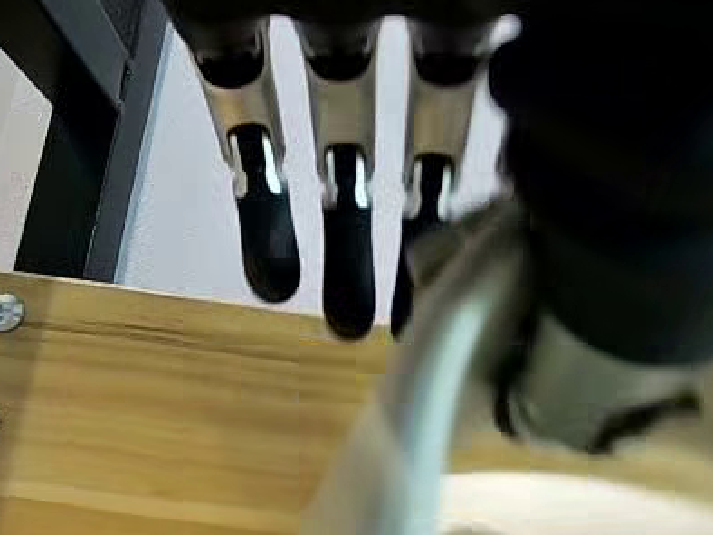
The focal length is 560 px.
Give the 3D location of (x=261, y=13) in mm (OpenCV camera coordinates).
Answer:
(-11, -29, 68)

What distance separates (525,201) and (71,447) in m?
0.124

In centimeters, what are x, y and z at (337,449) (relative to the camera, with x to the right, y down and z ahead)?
(-0.4, 4.2, 13.0)

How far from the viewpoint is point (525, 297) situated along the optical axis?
6.6 centimetres

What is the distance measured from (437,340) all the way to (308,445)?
7.5 cm

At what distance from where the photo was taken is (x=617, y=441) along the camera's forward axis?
0.073 meters

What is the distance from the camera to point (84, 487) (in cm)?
13.2

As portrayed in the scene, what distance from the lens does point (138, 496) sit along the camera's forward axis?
13.2 cm

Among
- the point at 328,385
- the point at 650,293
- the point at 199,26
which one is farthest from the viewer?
the point at 328,385

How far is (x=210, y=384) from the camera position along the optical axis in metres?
0.131

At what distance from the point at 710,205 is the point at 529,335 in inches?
1.08

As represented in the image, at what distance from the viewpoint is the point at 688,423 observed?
0.112 m

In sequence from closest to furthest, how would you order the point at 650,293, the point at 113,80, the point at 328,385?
the point at 650,293 < the point at 328,385 < the point at 113,80

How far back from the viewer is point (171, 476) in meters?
0.132

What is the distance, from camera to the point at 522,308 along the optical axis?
6.6 centimetres

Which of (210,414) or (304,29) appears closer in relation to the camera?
(304,29)

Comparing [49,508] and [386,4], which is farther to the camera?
[49,508]

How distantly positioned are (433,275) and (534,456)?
78 mm

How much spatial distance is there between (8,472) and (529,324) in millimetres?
126

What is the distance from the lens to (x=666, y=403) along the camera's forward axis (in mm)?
67

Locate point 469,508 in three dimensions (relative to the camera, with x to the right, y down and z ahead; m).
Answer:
(0.026, 0.056, 0.126)

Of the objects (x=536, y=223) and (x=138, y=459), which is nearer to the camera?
(x=536, y=223)

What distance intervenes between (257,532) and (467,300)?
0.081 meters
